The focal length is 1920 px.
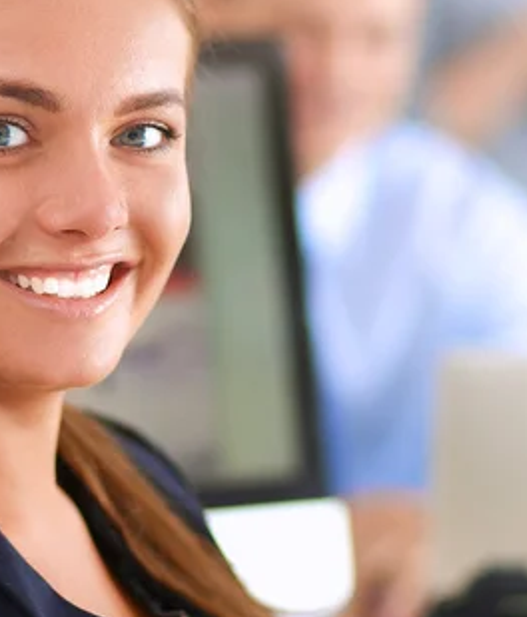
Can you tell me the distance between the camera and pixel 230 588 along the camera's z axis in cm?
88

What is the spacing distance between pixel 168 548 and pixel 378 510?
3.17 ft

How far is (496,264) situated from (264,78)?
142 centimetres

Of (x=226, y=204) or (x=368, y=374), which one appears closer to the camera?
(x=226, y=204)

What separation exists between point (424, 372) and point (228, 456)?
1453mm

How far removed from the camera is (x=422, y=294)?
2813mm

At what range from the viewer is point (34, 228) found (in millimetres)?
726

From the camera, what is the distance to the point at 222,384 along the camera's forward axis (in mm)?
1394

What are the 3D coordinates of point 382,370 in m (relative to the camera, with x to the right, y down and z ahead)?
(0.18, 0.09, 2.87)

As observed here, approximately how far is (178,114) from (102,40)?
57mm

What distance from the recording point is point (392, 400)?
2.86 metres

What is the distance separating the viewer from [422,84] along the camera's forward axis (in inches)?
130

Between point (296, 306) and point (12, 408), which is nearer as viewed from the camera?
point (12, 408)

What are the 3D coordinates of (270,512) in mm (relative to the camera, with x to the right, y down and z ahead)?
(5, 147, 1379)

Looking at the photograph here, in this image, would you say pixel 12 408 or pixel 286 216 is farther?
pixel 286 216

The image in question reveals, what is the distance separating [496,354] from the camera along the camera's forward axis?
4.94 ft

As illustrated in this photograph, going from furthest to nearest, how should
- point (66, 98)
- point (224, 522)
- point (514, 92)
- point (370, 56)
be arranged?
1. point (514, 92)
2. point (370, 56)
3. point (224, 522)
4. point (66, 98)

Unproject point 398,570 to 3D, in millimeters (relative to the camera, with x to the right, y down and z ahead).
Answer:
(124, 241, 1762)

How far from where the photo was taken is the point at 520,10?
133 inches

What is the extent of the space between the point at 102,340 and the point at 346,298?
222 centimetres

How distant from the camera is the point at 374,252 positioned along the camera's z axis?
9.54 ft

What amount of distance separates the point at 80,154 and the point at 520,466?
0.80 meters

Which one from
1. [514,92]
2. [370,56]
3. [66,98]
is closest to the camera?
[66,98]
